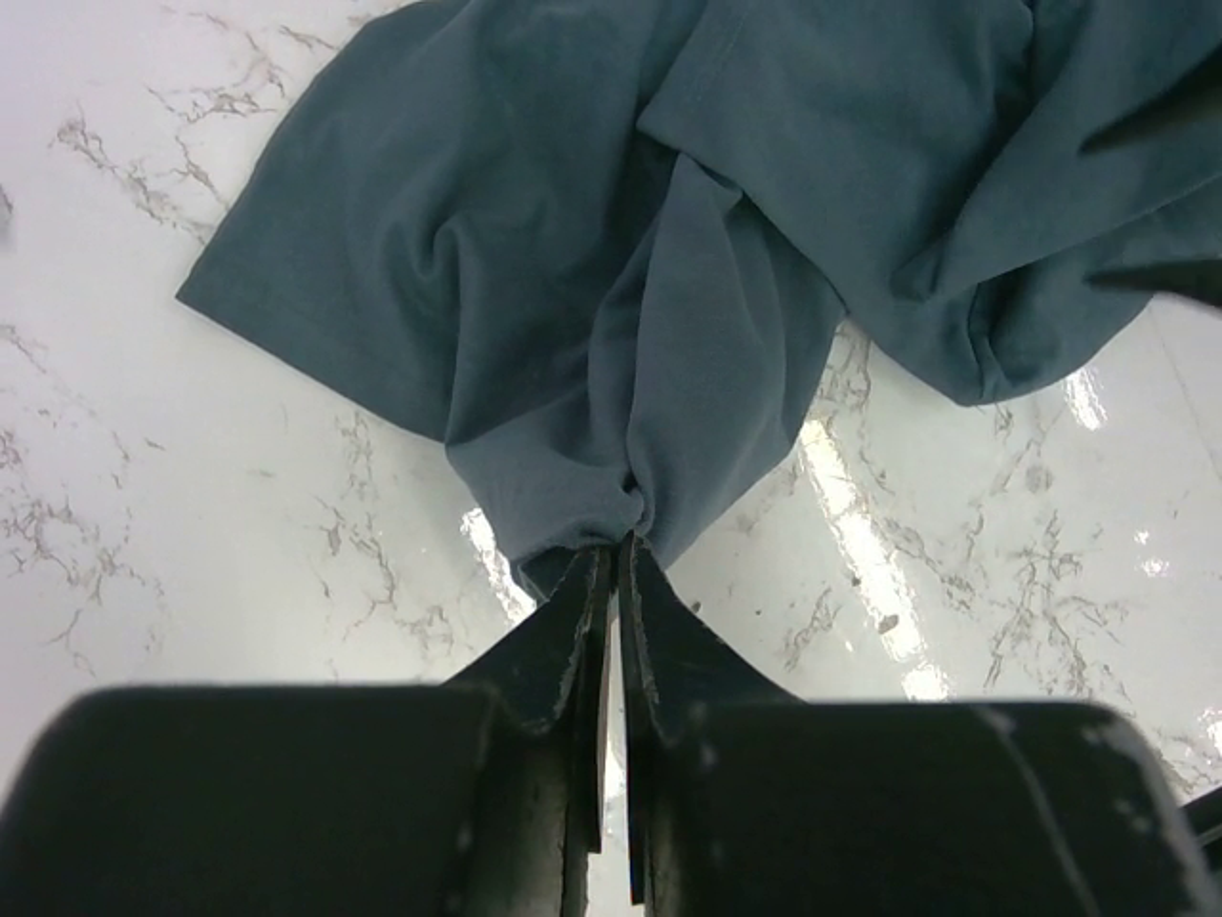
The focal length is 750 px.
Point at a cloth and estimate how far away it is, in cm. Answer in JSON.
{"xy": [575, 237], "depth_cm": 30.5}
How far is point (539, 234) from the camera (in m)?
0.303
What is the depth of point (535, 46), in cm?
29.2
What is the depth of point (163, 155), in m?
0.305
